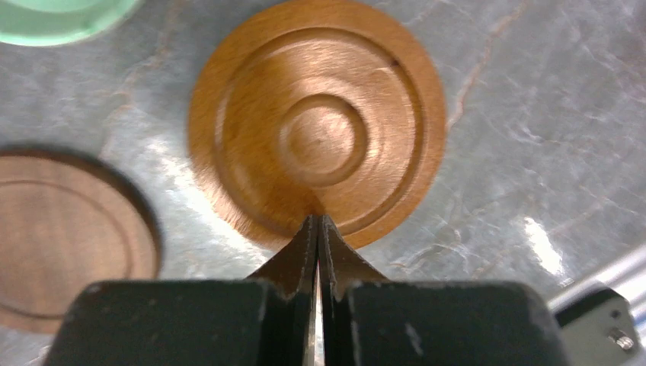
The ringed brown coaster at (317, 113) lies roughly 4.8cm from the fingertips.
